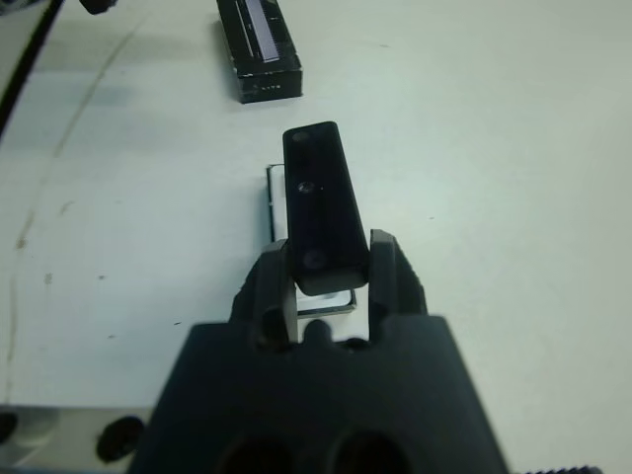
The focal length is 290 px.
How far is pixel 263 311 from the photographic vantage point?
7.8 centimetres

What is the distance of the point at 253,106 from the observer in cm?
25.1

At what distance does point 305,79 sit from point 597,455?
36.2 centimetres

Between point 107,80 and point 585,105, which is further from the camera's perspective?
point 585,105

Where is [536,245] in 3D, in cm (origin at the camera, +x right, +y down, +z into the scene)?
(16.8, -0.6, 23.3)

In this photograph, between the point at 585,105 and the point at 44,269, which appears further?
the point at 585,105

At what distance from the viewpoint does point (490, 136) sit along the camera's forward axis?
26.9cm

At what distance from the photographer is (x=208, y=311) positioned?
0.187m

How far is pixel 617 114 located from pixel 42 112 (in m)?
0.547

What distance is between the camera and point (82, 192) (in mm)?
207

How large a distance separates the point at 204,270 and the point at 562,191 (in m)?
0.302

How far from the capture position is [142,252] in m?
0.196

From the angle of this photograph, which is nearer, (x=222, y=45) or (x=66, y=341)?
(x=66, y=341)

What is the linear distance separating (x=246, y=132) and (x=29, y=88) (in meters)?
0.188

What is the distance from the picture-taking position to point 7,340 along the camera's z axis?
0.168 metres

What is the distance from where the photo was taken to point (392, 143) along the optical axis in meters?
0.253

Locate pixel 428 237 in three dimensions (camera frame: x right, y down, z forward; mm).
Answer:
(78, -12, 225)
